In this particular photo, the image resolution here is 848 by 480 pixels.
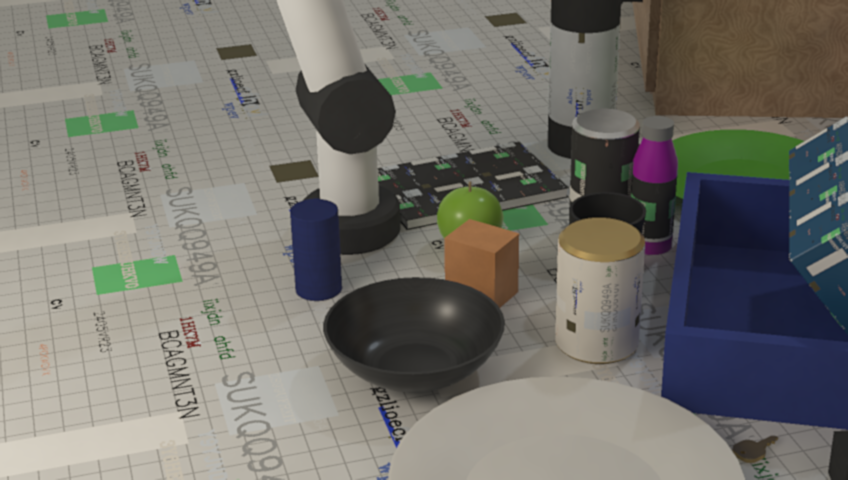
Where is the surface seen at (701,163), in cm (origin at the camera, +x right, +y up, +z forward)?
(30.5, 8.4, 162.1)

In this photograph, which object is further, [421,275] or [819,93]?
[819,93]

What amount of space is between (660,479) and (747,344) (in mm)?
133

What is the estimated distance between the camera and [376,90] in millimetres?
1395

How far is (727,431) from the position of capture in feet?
3.930

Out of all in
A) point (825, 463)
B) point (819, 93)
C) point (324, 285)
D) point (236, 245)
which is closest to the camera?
point (825, 463)

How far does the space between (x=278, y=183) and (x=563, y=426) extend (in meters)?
0.537

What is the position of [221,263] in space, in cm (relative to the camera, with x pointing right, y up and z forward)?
(-20.0, -2.3, 145.5)

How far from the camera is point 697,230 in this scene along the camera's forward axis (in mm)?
1459

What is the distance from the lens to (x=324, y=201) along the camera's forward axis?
1.380m

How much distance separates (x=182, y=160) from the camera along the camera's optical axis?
65.49 inches

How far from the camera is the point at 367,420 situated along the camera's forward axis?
4.003ft

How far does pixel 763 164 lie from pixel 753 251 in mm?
198

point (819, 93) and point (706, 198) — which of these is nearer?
point (706, 198)

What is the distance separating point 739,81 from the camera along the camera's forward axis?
172.0cm

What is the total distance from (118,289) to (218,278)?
0.096 metres

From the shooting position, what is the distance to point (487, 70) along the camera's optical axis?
6.168 ft
